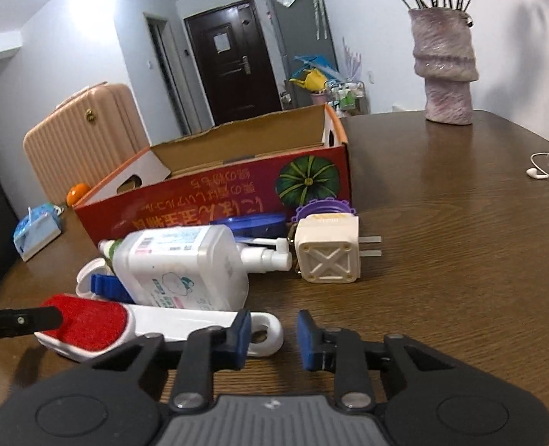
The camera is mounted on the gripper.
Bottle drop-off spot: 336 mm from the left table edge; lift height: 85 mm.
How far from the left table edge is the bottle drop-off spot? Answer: The bottle drop-off spot is 336 mm from the left table edge.
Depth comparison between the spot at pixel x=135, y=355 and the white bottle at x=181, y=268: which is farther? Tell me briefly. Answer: The white bottle at x=181, y=268.
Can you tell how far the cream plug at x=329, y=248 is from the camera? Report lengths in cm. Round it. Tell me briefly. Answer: It's 19 cm away.
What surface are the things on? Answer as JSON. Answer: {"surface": "brown table"}
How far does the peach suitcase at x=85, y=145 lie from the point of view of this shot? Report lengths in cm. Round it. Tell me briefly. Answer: Somewhere near 52 cm.
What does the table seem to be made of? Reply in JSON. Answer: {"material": "wood"}
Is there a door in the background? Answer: Yes, there is a dark door in the background.
